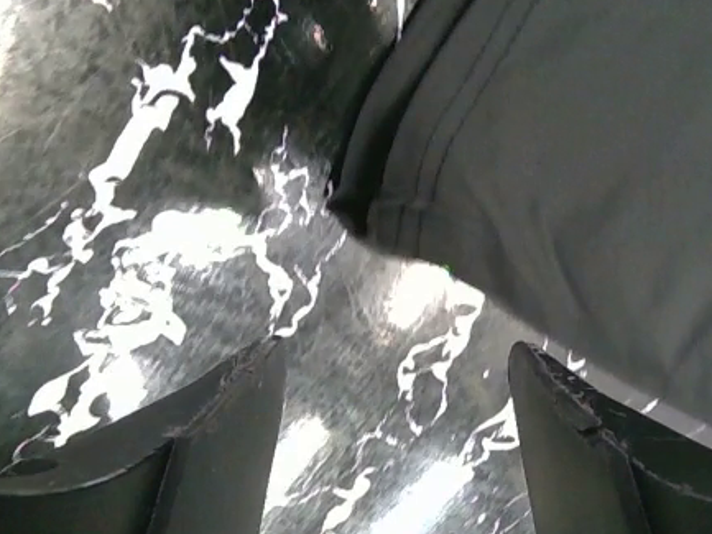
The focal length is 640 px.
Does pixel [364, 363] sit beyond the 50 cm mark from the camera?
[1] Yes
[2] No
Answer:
2
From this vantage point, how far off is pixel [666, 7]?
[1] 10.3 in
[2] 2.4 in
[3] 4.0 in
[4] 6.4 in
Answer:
4
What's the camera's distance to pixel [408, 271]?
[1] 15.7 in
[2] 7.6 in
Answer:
2
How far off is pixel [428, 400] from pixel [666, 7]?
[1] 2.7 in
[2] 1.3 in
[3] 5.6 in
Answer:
3
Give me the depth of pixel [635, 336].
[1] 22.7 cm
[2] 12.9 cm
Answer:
1
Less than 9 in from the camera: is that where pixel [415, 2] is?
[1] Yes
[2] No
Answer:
1
